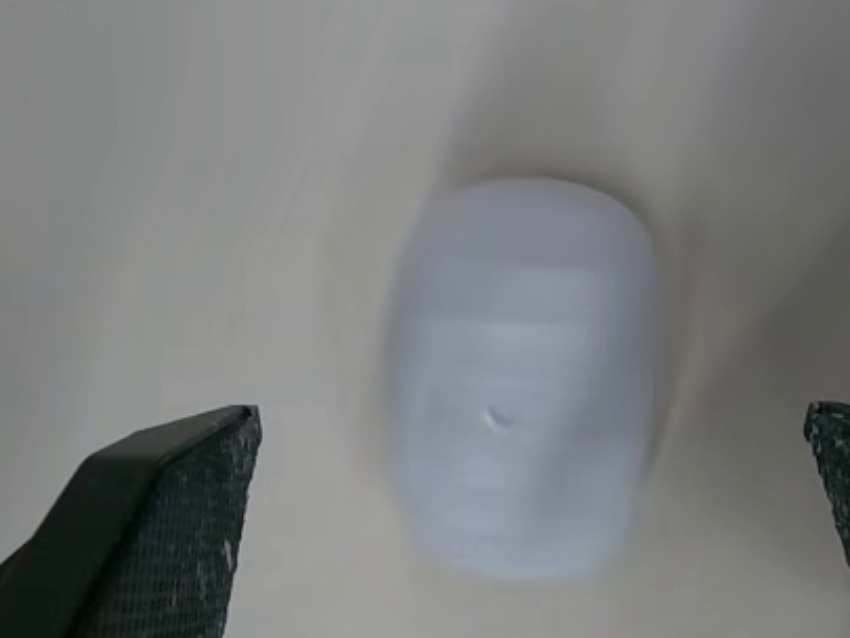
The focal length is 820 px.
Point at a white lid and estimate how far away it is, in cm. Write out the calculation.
Position in the image: (519, 406)
Opposite edges: (501, 575), (541, 179)
Apparent span = sqrt((541 - 501)^2 + (575 - 179)^2) = 398 px
True span ≈ 6.0 cm
Distance from the camera = focal length * true span / apparent span = 820 * 6.0 / 398 = 12.4 cm
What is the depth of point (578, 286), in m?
0.119
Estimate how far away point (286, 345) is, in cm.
13.9
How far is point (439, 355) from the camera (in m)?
0.123
